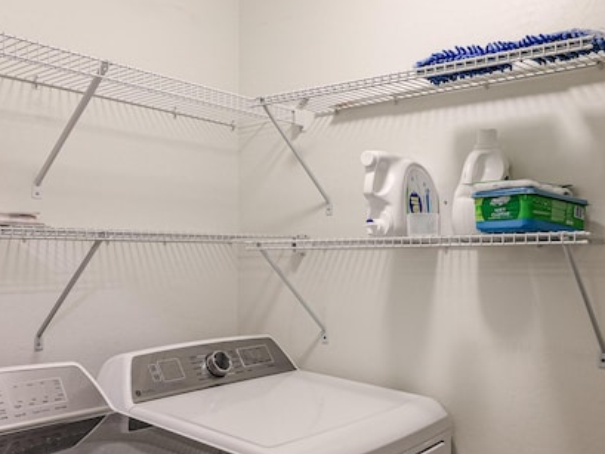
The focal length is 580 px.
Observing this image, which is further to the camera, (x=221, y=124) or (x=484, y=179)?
(x=221, y=124)

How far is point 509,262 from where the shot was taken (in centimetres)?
164

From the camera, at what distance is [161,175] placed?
6.92 ft

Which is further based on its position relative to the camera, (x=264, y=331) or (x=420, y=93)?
(x=264, y=331)

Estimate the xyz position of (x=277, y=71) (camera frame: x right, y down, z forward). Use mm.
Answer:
(-94, -596, 2274)

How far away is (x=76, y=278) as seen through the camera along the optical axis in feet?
5.56

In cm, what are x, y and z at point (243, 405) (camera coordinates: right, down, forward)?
(-16, 50, 159)

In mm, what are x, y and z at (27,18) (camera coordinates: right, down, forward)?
(-805, -610, 1773)

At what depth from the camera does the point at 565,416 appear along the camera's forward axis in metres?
1.50

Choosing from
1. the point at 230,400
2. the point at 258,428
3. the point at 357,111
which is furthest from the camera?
the point at 357,111

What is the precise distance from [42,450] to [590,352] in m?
1.35

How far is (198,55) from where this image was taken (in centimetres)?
226

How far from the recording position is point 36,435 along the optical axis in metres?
1.39

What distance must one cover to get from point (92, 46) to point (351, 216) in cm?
101

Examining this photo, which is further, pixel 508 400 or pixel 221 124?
pixel 221 124

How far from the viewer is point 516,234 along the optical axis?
50.7 inches

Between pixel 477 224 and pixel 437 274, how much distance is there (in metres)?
0.44

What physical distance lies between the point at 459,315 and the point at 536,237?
469 millimetres

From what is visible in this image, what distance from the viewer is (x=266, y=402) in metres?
1.63

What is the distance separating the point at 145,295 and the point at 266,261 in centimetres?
47

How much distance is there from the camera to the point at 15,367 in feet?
4.88

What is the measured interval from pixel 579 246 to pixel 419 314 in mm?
527

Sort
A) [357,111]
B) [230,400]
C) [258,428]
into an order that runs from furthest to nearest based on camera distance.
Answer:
[357,111], [230,400], [258,428]
